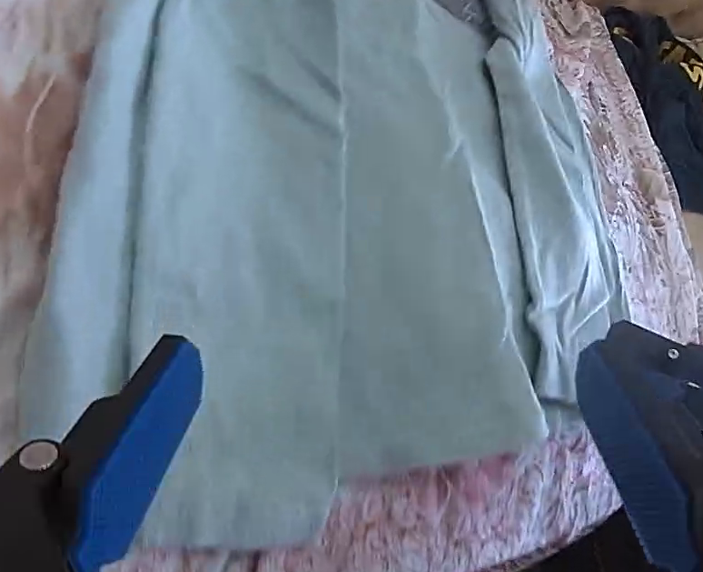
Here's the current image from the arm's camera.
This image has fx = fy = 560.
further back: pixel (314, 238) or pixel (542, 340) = Pixel (542, 340)
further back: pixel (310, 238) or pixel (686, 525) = Pixel (310, 238)
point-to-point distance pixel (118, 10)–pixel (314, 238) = 127 millimeters
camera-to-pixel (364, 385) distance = 234 millimeters
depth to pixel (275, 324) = 217 millimeters
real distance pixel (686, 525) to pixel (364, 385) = 174 millimeters
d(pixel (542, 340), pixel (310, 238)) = 150 millimeters
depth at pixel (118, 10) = 197 millimeters
